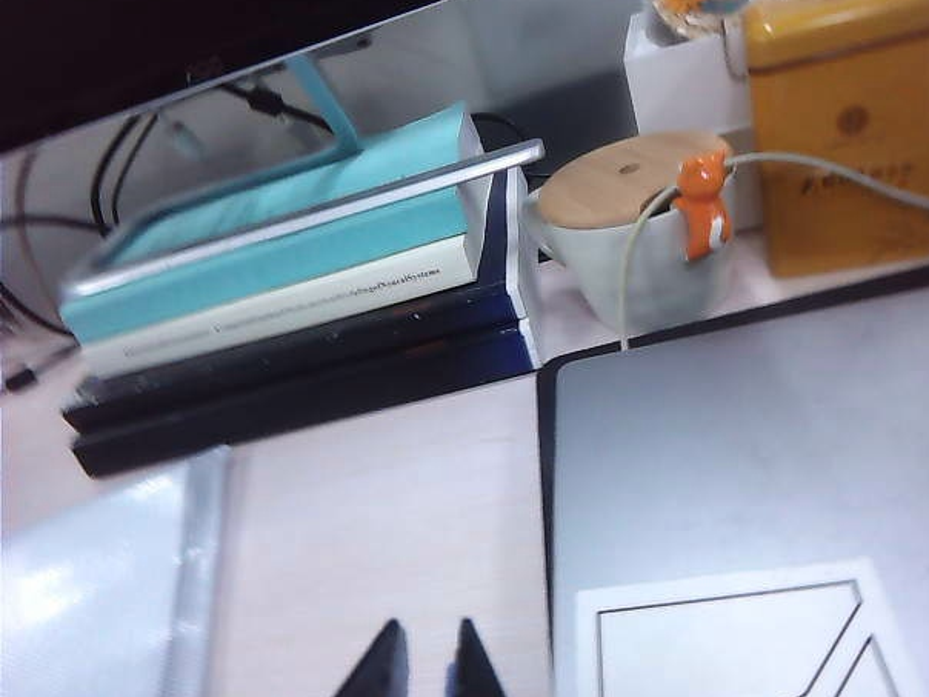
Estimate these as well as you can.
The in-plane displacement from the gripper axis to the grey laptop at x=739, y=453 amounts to 9.7 centimetres right and 9.1 centimetres down.
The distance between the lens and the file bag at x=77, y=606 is 34.1 centimetres.
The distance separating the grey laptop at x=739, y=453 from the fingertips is 20.1 centimetres.
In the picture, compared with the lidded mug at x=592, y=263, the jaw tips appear lower.
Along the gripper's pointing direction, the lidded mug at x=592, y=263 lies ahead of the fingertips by 27.1 centimetres.
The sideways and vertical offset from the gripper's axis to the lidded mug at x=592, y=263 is 5.1 centimetres right and 6.6 centimetres down.
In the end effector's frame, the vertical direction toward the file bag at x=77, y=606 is down.
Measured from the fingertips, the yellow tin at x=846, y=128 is 32.9 centimetres away.
